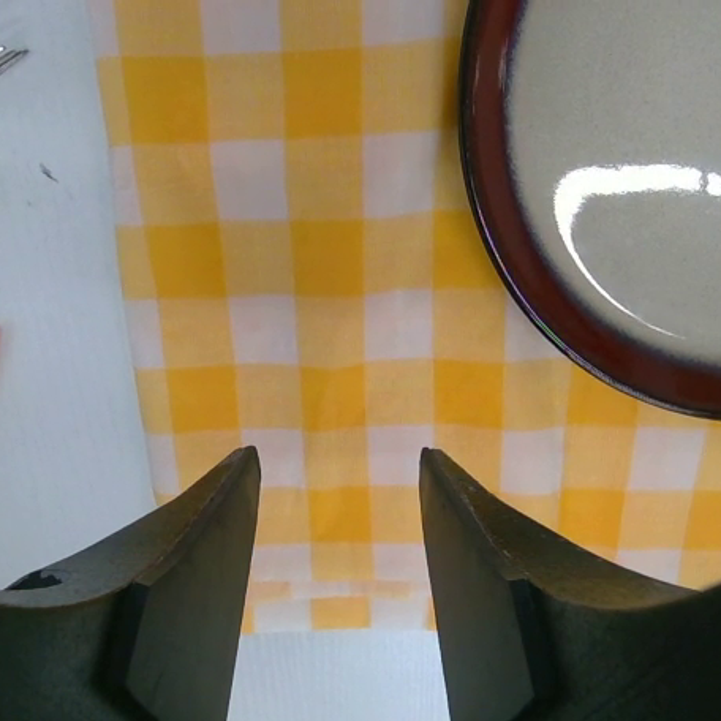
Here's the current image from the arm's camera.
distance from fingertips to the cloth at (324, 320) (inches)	3
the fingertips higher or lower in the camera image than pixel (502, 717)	higher
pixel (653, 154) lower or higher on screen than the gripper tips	higher
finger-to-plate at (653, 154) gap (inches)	5
